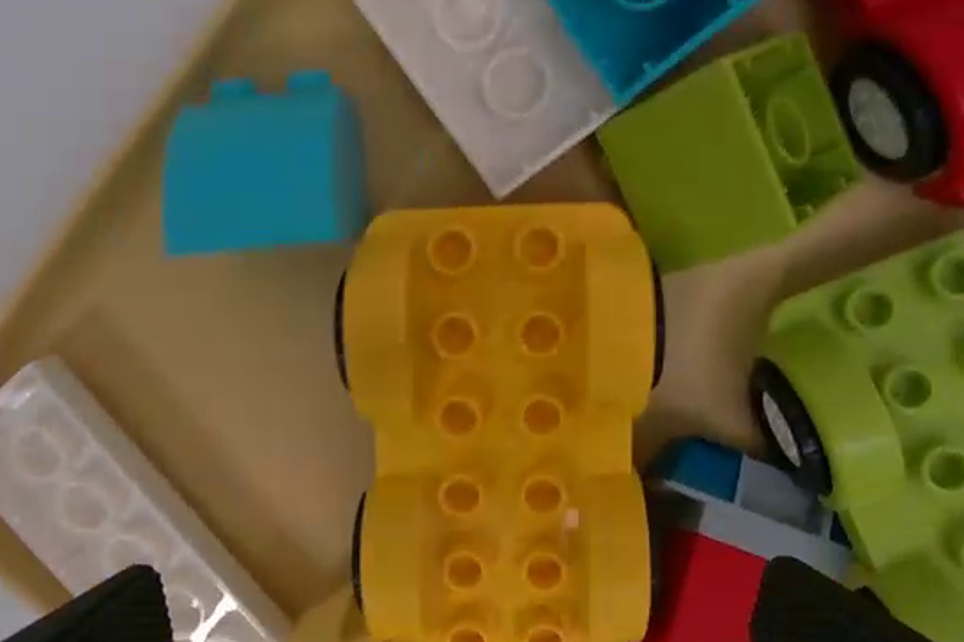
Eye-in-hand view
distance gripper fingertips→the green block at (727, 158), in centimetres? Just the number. 8.7
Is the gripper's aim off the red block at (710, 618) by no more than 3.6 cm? no
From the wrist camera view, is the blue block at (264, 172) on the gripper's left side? yes
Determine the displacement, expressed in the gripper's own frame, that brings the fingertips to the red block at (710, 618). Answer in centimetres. right: 5.1, down: 3.8, forward: 3.2
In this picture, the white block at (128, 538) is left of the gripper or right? left
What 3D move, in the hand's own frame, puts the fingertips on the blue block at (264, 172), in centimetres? left: 3.7, up: 4.5, forward: 6.2
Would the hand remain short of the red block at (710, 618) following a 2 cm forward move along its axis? yes
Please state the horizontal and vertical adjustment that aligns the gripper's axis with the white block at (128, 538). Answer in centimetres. left: 7.9, down: 3.9
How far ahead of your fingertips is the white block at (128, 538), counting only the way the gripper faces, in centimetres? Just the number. 5.6
